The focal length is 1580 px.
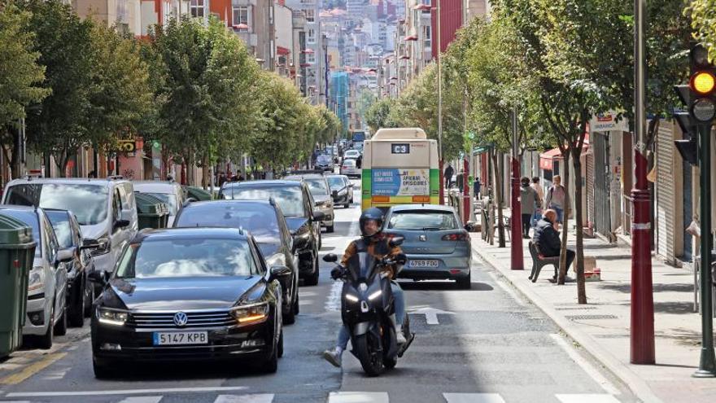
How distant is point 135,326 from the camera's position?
47.8ft

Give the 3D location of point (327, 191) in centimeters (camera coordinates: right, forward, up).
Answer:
(-106, 5506, 34)

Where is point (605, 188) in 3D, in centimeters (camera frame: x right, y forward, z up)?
(688, 4403, 36)

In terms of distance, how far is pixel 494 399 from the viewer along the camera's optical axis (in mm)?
13469

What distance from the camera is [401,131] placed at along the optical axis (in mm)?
48188

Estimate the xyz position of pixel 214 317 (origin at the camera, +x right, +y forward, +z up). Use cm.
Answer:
(-132, 1457, -107)

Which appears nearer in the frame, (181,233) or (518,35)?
(181,233)

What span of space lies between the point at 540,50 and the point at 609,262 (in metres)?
10.5

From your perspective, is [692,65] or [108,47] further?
[108,47]

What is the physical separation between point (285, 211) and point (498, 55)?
4.74 meters

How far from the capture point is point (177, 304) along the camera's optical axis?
1459 cm

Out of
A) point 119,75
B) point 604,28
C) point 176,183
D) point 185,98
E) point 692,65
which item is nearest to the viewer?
point 692,65

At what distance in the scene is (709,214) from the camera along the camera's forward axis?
14703 millimetres

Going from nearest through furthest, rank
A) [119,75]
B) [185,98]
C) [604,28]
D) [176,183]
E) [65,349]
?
[65,349]
[604,28]
[176,183]
[119,75]
[185,98]

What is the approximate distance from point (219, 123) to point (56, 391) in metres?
49.8

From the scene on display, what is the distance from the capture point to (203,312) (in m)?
14.5

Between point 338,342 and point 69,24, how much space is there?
3079 cm

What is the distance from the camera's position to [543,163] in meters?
57.6

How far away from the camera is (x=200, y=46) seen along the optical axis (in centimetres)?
6469

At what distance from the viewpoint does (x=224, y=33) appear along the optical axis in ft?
226

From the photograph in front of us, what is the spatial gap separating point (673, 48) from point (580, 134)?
362 cm

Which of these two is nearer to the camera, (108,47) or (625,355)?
(625,355)

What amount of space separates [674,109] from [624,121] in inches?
457
